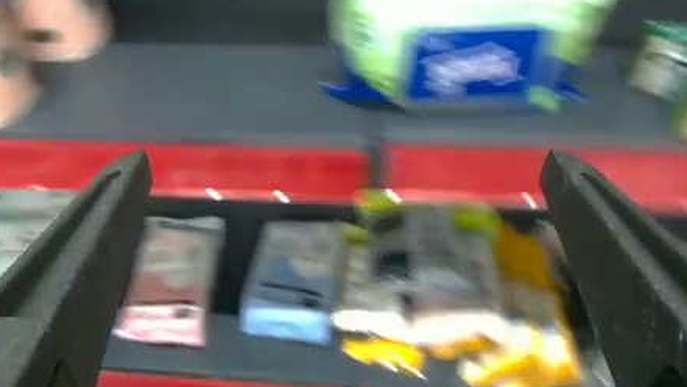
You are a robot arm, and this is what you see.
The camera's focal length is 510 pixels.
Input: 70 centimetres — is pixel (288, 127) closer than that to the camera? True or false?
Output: true
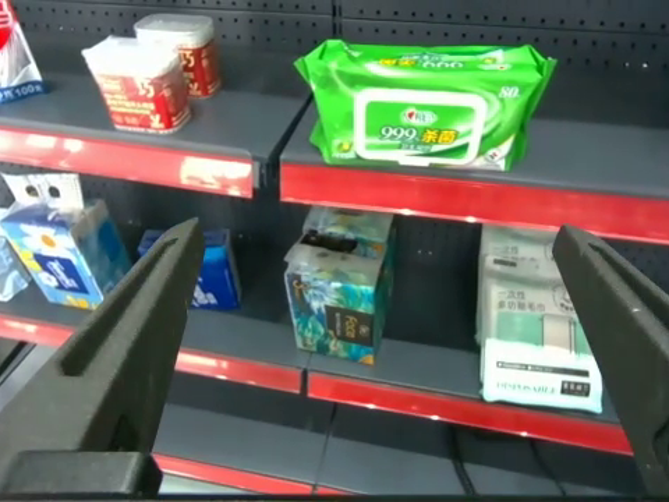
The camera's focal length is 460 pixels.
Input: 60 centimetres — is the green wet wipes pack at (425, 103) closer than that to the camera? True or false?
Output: true
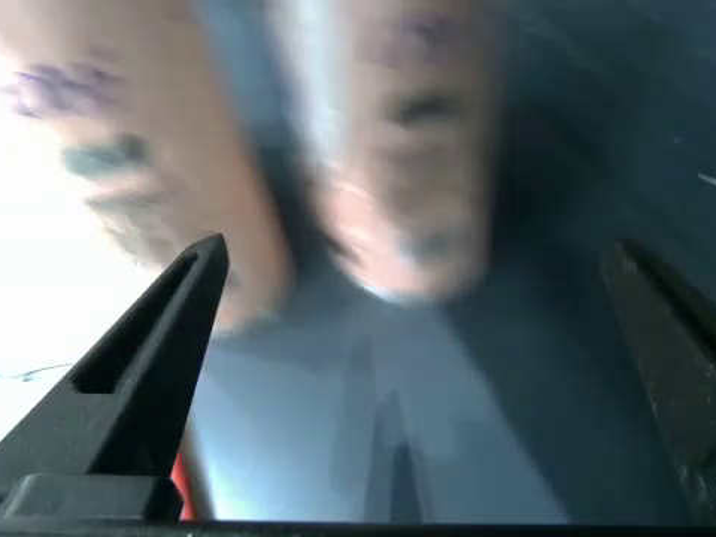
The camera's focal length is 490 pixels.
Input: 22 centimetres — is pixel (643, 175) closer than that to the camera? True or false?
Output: false
